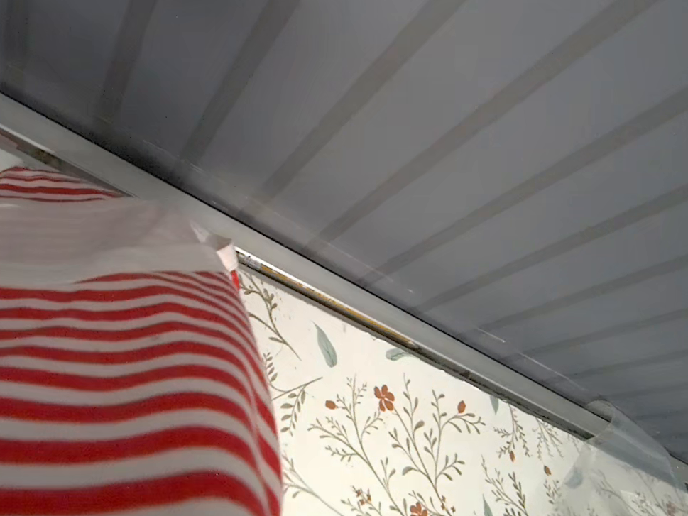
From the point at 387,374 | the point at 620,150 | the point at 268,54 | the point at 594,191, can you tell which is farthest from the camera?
the point at 387,374

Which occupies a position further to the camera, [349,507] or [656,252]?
[656,252]

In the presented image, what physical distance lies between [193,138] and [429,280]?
20.5 cm

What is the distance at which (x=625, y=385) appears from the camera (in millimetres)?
492

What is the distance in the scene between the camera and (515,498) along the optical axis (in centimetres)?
39.7

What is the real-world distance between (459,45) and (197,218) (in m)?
0.184

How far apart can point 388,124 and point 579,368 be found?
12.47 inches

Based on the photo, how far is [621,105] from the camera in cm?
26.0

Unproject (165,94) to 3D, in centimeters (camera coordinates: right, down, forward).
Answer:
(-10.4, -8.8, 27.0)

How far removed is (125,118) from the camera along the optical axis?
28.6 cm

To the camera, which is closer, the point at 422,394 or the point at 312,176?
the point at 312,176

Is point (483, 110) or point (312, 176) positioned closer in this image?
point (483, 110)

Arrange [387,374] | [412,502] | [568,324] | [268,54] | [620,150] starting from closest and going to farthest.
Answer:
[268,54] < [620,150] < [412,502] < [387,374] < [568,324]

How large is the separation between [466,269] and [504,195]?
0.251 feet

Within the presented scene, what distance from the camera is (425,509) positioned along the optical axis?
1.105 ft

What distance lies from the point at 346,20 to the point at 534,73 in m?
0.089

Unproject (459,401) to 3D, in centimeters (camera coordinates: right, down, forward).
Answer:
(8.8, 10.8, 39.7)

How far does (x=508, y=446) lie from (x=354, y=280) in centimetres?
18.0

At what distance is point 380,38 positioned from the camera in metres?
0.238

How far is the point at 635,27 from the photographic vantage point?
0.230 meters

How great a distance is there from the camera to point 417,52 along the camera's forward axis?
0.243 metres

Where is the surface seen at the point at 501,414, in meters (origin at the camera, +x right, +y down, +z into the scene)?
(0.127, 0.124, 0.423)

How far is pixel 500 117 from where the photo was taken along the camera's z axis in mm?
270
